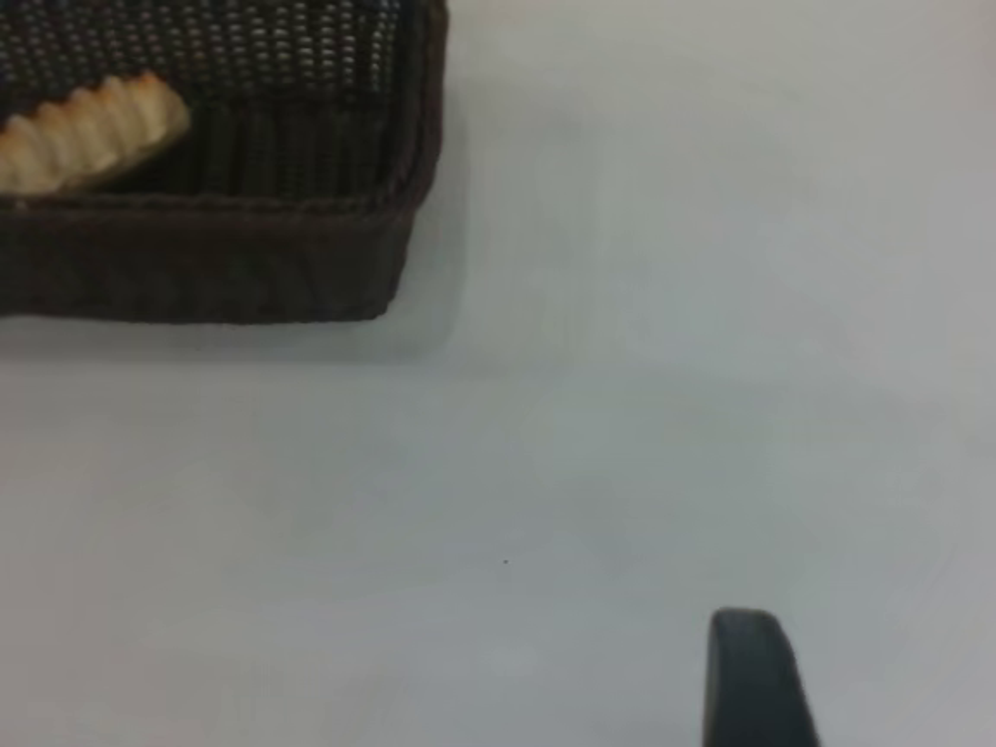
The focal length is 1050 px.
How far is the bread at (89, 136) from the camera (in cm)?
59.7
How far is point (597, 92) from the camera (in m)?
0.667
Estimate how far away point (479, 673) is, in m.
0.472
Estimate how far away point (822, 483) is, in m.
0.529
